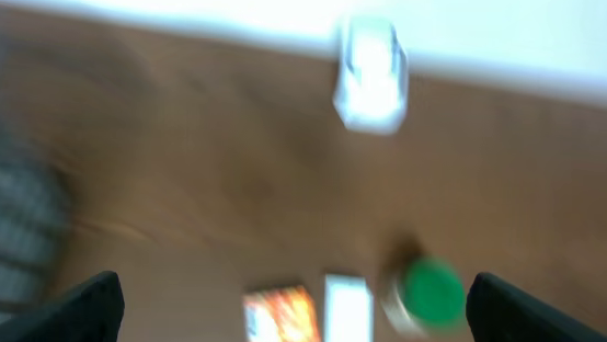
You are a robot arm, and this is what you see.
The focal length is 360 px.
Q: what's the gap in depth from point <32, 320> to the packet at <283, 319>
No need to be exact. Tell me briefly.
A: Just about 337 millimeters.
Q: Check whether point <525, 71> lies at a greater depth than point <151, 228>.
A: yes
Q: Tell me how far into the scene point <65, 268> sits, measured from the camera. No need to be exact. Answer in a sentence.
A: The camera is 407 millimeters from point <65, 268>.
